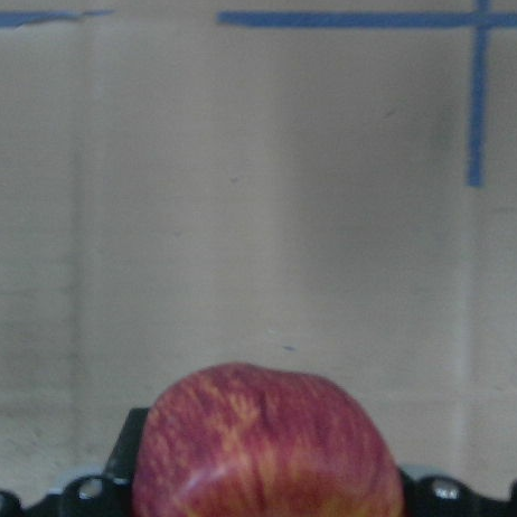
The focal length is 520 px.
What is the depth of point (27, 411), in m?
0.325
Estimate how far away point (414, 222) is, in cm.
32.7
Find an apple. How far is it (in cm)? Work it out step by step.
Pixel: (243, 439)
Edge pixels: (141, 439), (383, 439)
Size in pixels = 383 - 141 = 242 px
True size ~ 5.3 cm
Depth = focal length * true size / size in pixels = 520 * 5.3 / 242 = 11.4 cm
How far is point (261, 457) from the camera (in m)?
0.102
